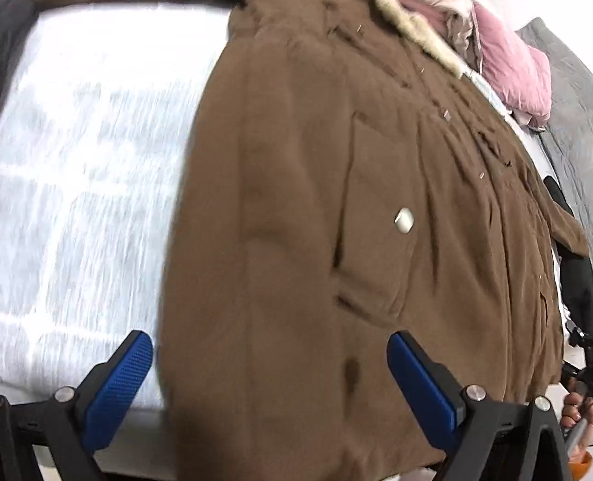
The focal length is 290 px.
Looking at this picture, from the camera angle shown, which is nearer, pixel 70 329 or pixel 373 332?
pixel 70 329

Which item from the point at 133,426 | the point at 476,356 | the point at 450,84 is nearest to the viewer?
the point at 133,426

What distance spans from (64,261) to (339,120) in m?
0.159

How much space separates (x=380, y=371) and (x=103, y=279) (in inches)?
5.10

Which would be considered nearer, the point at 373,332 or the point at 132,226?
the point at 132,226

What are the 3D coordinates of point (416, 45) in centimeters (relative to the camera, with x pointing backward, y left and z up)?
(-36.4, -20.8, 32.6)

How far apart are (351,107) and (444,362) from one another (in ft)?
0.559

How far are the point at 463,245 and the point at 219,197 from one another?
0.173 metres

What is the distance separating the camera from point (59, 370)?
0.069m

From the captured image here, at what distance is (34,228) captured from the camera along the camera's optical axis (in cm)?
8.0

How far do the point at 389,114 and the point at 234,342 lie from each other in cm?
19.1

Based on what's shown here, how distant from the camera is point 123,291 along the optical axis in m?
0.095

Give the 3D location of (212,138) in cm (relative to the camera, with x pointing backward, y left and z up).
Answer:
(-12.2, 3.8, 4.8)

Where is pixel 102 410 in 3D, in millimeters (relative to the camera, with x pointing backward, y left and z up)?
(-54, 51, -46)

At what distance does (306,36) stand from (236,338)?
0.213m

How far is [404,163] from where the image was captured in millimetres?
181

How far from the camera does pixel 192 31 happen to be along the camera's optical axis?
0.522 ft

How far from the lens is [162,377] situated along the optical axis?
0.085 metres

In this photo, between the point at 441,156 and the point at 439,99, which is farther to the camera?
the point at 439,99

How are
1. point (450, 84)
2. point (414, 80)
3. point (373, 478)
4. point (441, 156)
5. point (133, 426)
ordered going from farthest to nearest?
point (450, 84) → point (414, 80) → point (441, 156) → point (373, 478) → point (133, 426)

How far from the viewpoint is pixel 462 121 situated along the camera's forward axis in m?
0.303

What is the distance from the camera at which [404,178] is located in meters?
0.175

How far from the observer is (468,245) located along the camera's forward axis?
18.9 cm
